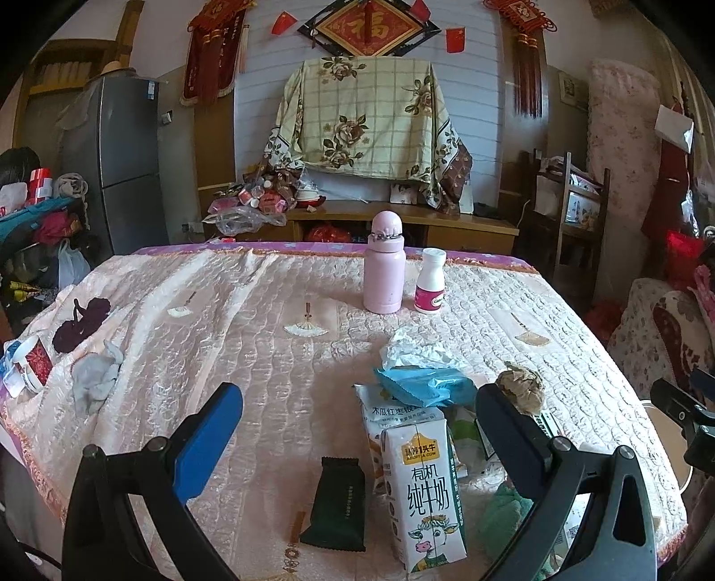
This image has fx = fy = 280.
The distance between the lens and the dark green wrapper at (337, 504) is 17.7 cm.
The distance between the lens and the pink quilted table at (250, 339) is 39.8 cm.
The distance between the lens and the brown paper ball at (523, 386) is 22.8 cm.
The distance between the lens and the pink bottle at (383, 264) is 42.2 cm.
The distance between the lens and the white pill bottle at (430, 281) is 44.3 cm.
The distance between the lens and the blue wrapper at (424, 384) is 25.4 cm.
